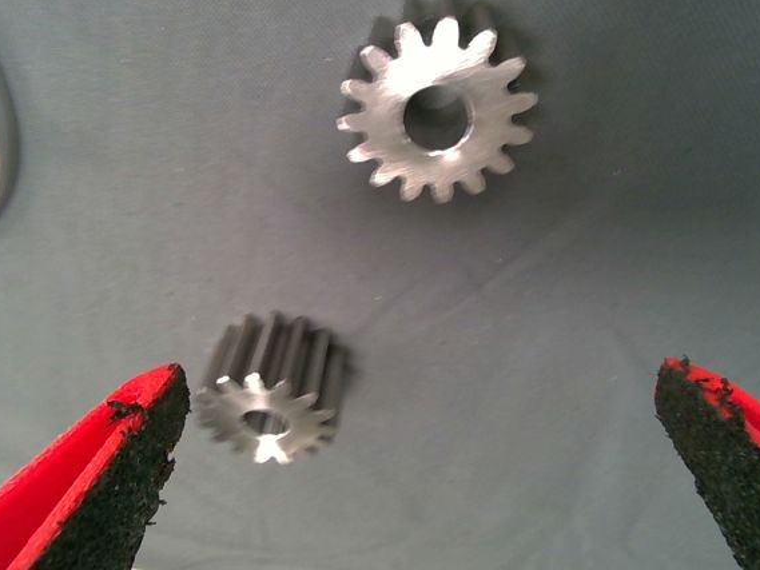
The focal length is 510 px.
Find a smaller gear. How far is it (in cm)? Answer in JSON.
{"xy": [269, 397], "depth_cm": 16.3}
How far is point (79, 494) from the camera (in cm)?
6.4
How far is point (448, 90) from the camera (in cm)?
11.9
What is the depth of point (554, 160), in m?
0.14
